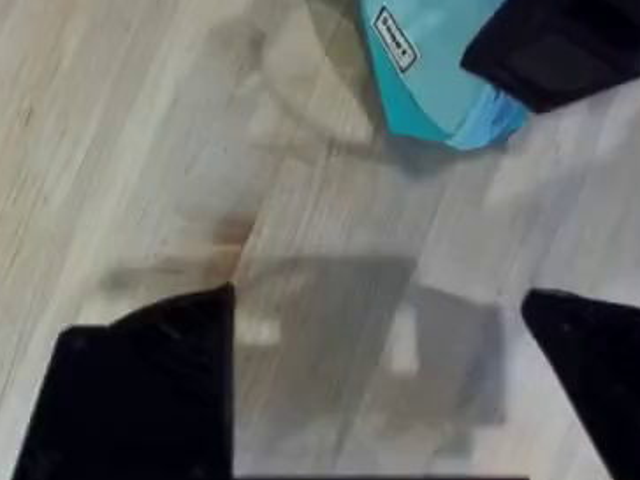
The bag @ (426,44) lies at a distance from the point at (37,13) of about 22.5 cm.
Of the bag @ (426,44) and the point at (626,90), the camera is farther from the point at (626,90).
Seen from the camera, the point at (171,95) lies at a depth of 36.5 cm.
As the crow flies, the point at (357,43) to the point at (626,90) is 15.3 cm.
